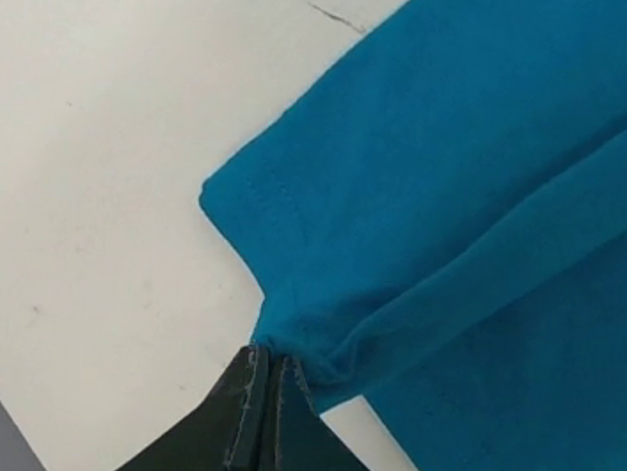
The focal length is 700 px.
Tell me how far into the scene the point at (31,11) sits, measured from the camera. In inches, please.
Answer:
9.0 in
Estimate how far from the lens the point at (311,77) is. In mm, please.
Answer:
195 mm
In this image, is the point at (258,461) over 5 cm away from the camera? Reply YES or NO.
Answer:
YES
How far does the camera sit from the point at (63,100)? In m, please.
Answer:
0.230 m
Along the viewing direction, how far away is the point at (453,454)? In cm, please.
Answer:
19.6 cm
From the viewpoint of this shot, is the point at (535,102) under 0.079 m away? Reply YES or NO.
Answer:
NO
